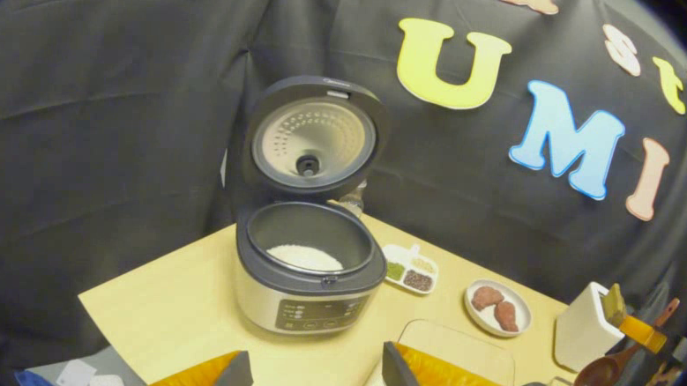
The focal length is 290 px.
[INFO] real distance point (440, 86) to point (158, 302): 938 millimeters
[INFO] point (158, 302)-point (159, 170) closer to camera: Point (158, 302)
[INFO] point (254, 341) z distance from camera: 381 millimeters
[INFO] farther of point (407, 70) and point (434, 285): Point (407, 70)
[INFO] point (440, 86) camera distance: 761 millimeters
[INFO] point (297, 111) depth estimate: 415 millimeters
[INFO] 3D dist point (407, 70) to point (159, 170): 890 millimeters
